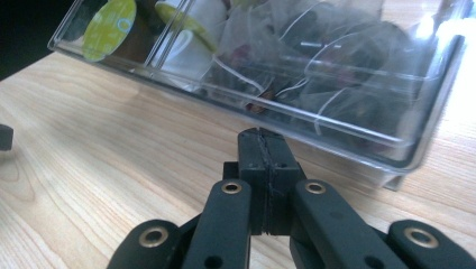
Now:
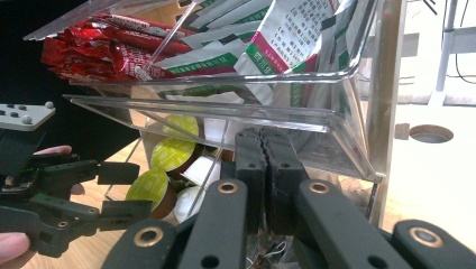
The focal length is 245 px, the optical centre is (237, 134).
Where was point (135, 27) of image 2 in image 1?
out of view
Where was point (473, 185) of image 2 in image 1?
out of view
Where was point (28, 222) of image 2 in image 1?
out of view
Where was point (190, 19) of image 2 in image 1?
out of view
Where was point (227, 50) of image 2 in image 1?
out of view
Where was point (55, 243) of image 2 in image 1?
out of view
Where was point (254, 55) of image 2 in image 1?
out of view
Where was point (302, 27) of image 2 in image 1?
out of view
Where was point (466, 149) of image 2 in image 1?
out of view
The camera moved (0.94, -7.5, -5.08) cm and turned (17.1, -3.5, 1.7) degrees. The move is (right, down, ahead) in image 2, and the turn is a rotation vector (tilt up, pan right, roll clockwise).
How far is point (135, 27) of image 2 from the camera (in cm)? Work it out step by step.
Same point in image 1: out of view, so can't triangulate
Estimated depth: about 15.8 cm
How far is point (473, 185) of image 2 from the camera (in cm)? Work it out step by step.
Same point in image 1: out of view, so can't triangulate
Estimated depth: about 25.6 cm
